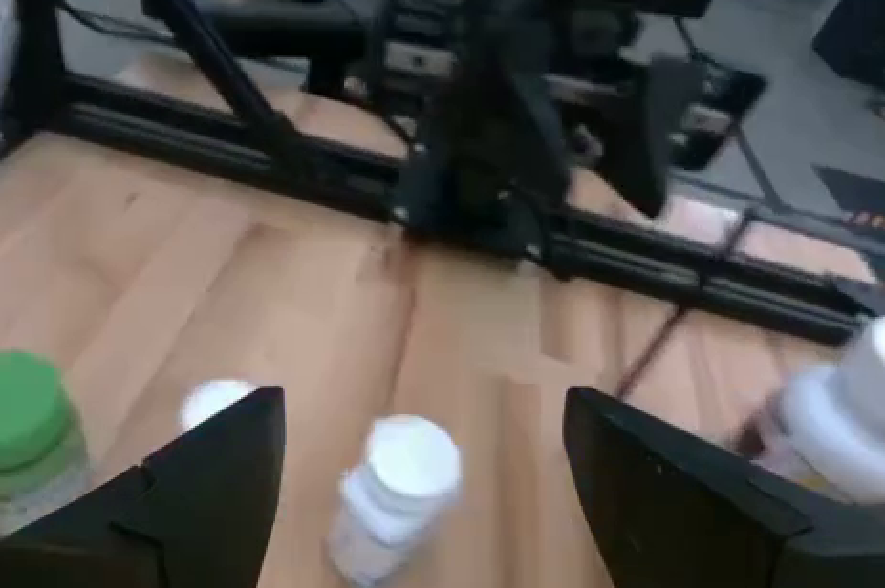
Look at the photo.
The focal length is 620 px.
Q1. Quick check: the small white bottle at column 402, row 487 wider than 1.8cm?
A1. yes

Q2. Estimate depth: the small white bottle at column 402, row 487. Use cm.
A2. 24.4cm

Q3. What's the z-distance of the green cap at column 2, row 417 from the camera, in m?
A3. 0.221m

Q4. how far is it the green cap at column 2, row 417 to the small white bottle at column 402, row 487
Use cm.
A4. 15.0cm

